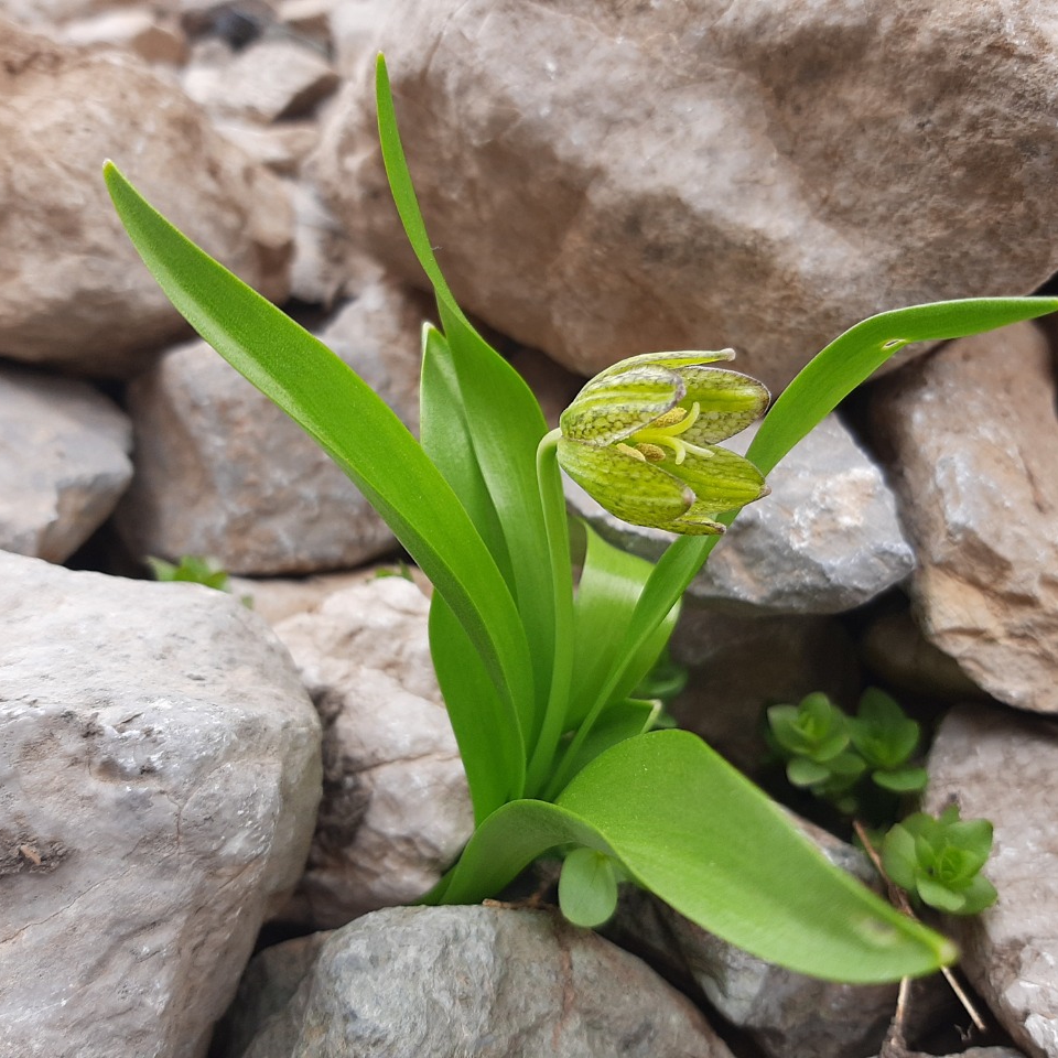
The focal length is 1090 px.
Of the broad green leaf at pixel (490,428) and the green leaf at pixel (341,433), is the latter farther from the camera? no
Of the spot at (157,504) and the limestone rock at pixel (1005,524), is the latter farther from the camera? no
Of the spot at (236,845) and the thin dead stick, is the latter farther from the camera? yes
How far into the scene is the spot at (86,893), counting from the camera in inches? 6.1 inches
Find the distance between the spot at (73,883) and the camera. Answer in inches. 6.1 inches
